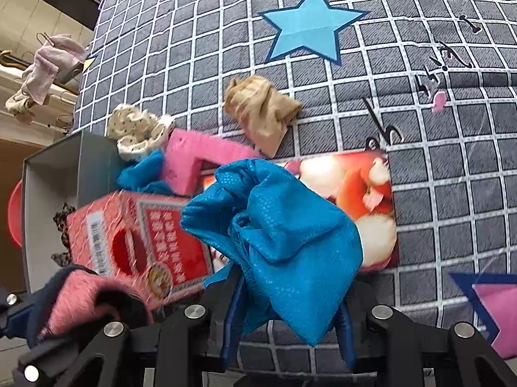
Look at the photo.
Prompt: Quick one: depth of the blue cloth at pixel (294, 245)? In cm, please. Round it. Don't use digits.
Response: Nine centimetres.

Prompt: Estimate the real-world distance between the tan cloth at pixel (262, 110) and the blue cloth at pixel (294, 245). In cm, please. Round it. Don't use digits.
Response: Eighteen centimetres.

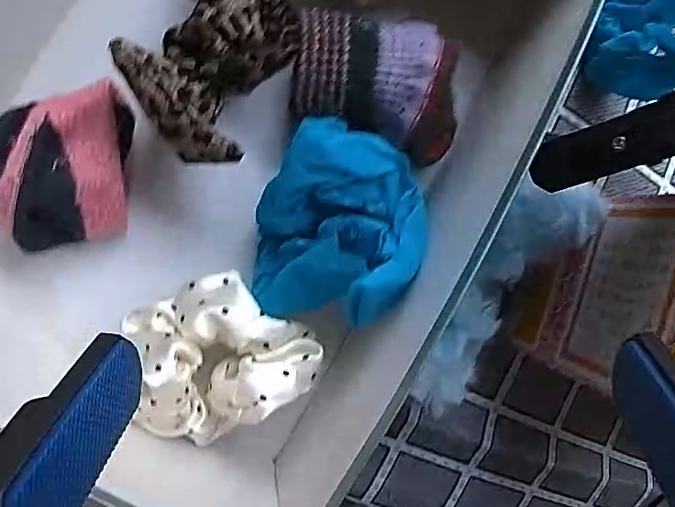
Prompt: Quick one: depth of the blue cloth at pixel (341, 217)? In cm, please. Round it. Don't use digits.
Response: Twenty-one centimetres.

Prompt: Estimate the real-world distance between the blue cloth at pixel (341, 217) and the leopard-print cloth at pixel (239, 34). In cm, please. Round it. Don't use digits.
Response: Eight centimetres.

